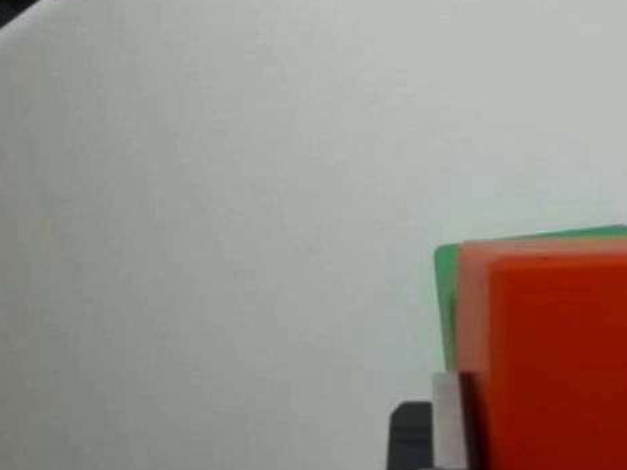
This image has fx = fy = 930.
the point at (14,84) camera distance: 0.230 m.
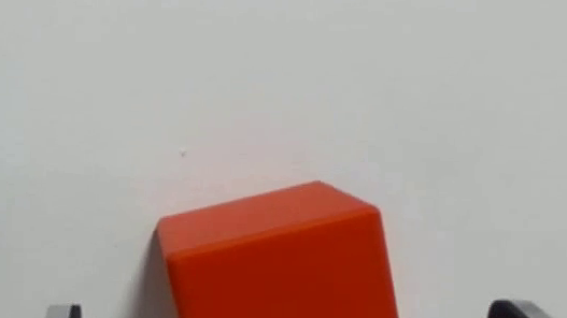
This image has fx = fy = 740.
the point at (195,260) camera distance: 0.162 m.
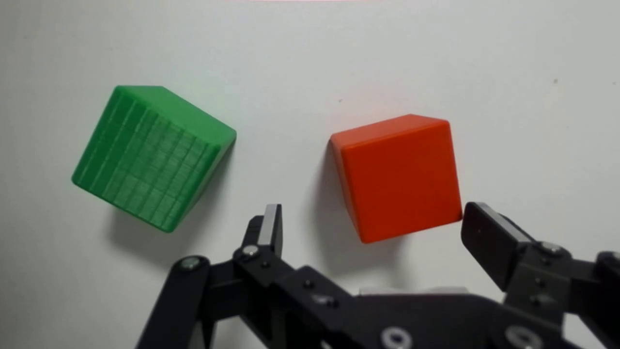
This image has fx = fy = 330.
the orange cube at (402,182) camera distance: 0.149 m.
